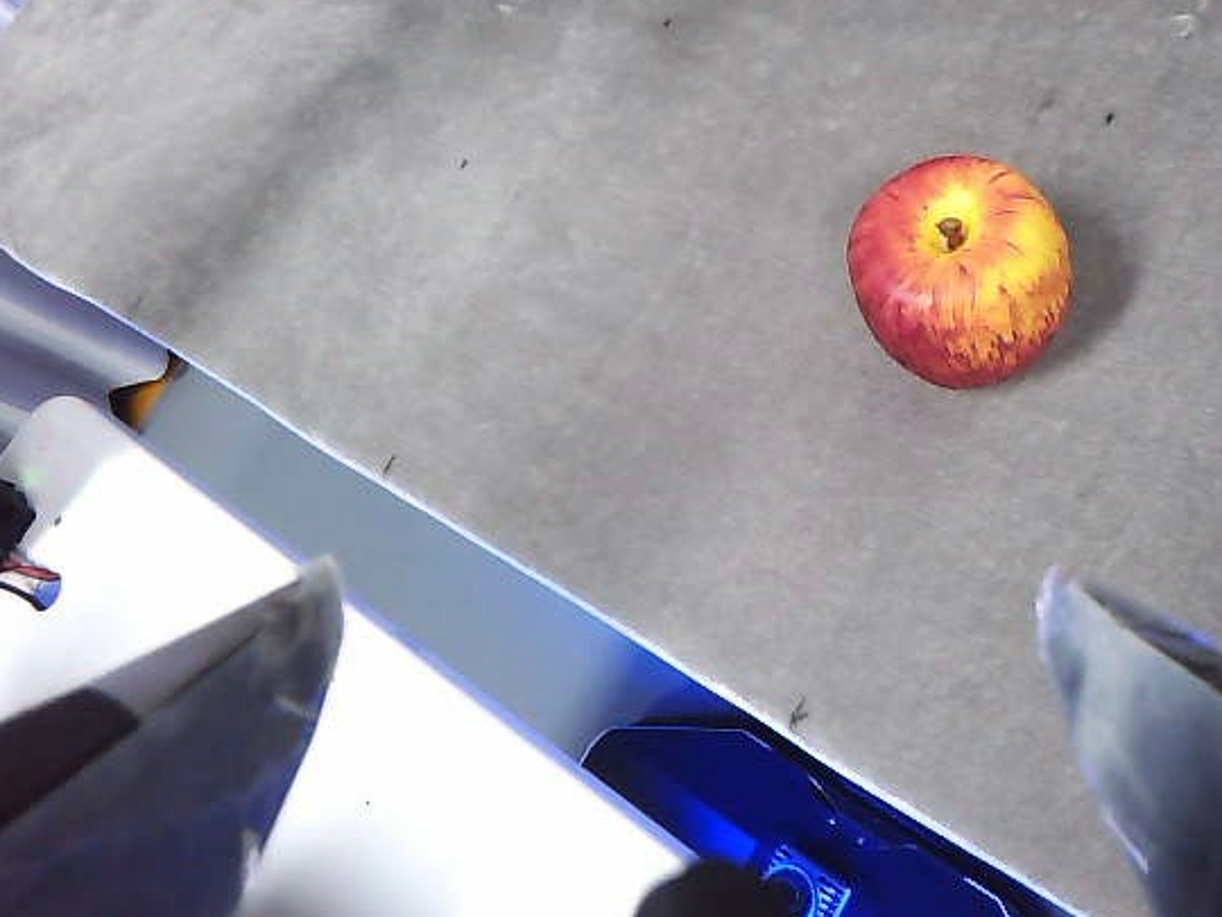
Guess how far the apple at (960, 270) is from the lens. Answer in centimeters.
31.4
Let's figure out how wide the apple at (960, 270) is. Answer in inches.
2.6
